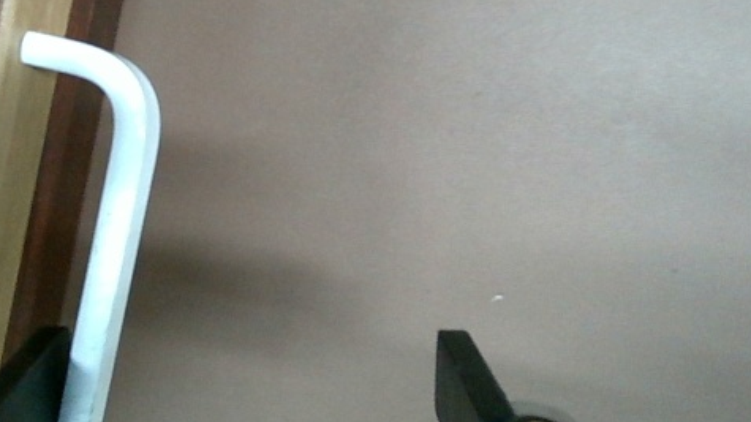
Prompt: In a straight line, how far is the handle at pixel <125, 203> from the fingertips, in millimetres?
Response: Measured at the fingertips, my distance to the handle at pixel <125, 203> is 61 mm.

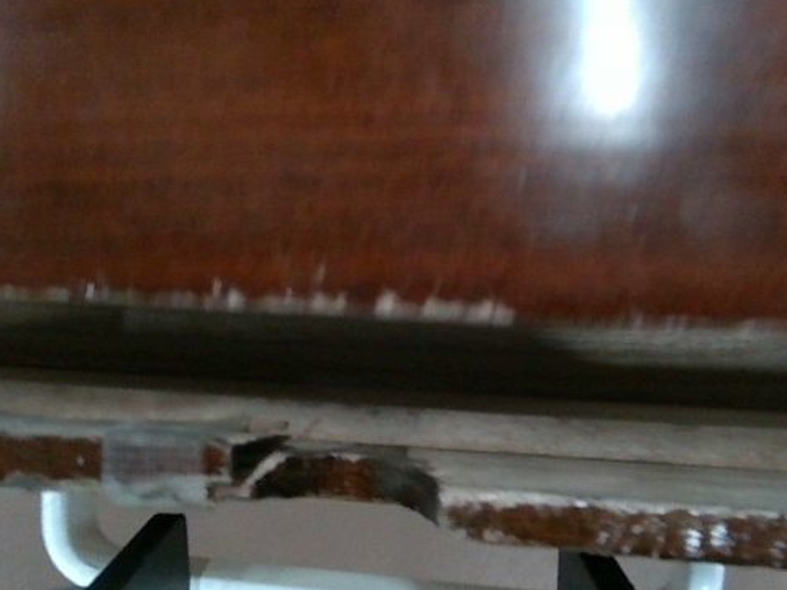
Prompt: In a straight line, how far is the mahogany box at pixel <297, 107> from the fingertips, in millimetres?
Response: Measured at the fingertips, my distance to the mahogany box at pixel <297, 107> is 114 mm.

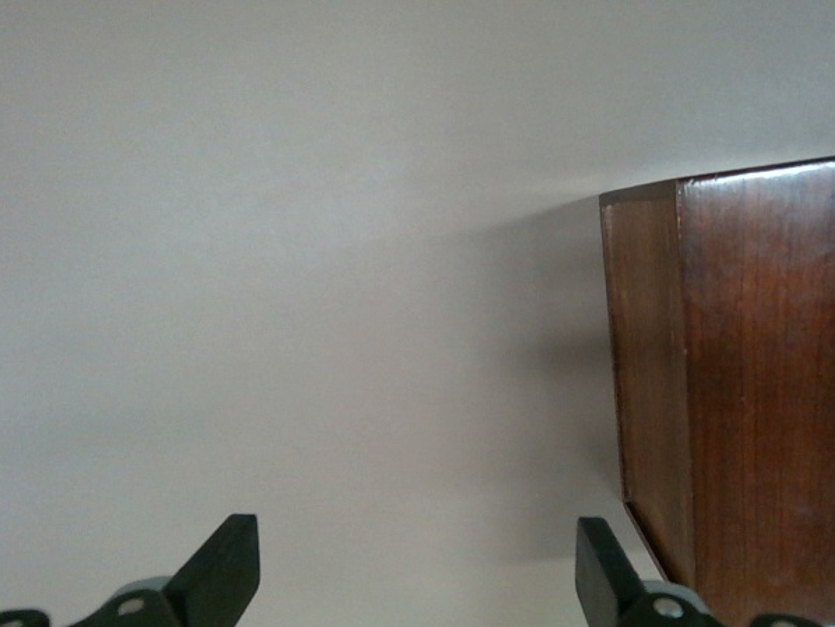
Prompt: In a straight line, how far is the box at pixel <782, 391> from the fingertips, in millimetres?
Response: Measured at the fingertips, my distance to the box at pixel <782, 391> is 311 mm.

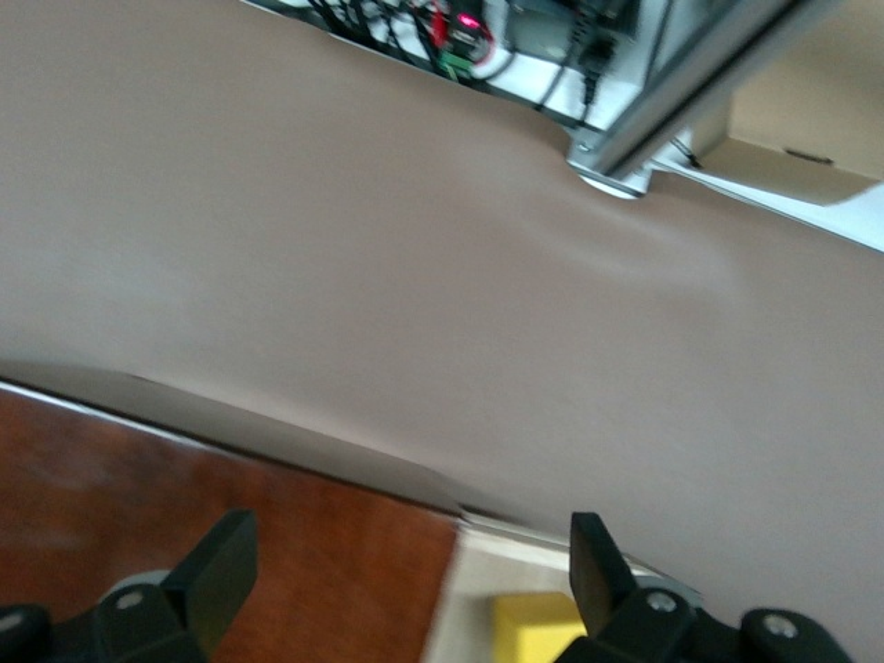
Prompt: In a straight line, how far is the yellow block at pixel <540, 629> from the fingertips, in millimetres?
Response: Measured at the fingertips, my distance to the yellow block at pixel <540, 629> is 291 mm.

